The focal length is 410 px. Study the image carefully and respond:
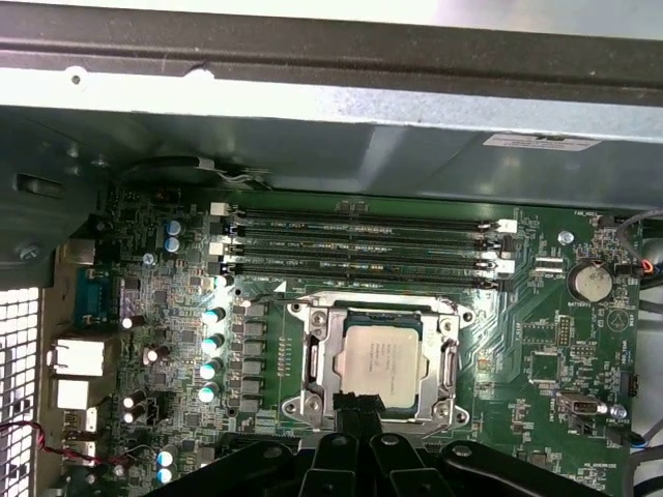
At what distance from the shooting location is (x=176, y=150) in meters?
0.163

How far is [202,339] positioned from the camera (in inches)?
8.84

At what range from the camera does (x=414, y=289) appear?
22.4 cm

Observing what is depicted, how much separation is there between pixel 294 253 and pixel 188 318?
0.226ft

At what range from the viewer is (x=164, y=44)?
7.4 centimetres

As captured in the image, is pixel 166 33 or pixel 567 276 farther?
pixel 567 276

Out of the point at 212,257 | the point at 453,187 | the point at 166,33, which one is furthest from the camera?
the point at 212,257

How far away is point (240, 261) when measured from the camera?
221 millimetres

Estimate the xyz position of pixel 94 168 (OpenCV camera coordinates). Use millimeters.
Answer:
(-100, -36, 172)

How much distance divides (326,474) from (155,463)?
17.6cm

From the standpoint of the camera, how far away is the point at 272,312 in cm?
22.5

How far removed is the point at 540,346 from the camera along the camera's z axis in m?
0.226

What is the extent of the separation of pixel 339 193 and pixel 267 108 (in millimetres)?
141

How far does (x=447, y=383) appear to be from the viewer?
21.9 cm

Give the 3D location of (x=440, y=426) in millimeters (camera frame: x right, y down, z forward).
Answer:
(59, 93, 221)

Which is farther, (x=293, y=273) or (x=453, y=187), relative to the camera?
(x=293, y=273)

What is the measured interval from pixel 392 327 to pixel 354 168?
9.2 centimetres

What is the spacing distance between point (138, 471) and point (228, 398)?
0.213 ft

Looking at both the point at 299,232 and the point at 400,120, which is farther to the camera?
the point at 299,232

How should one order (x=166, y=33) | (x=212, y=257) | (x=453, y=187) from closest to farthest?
(x=166, y=33)
(x=453, y=187)
(x=212, y=257)

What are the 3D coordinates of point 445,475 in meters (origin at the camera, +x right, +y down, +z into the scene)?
(0.030, 0.057, 0.105)

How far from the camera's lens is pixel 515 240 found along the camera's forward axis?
0.691ft

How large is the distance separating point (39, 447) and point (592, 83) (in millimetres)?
250
